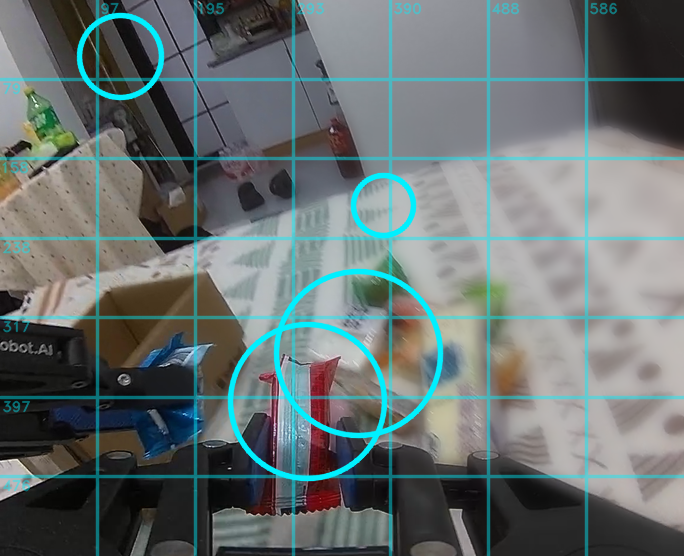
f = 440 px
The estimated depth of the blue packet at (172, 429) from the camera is 16.8cm.
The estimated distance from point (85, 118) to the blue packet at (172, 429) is 330.5cm.
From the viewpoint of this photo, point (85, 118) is 267.0cm away.
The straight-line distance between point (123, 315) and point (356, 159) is 166.2cm.
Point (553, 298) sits 33.3cm from the camera.
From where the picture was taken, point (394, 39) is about 133.7cm away.
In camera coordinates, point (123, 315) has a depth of 44.4cm.
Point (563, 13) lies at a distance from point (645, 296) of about 142.5cm.
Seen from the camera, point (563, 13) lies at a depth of 120.3cm.
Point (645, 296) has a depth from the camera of 29.0cm.
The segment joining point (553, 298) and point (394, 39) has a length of 129.7cm.
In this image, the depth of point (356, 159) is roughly 197.1cm.
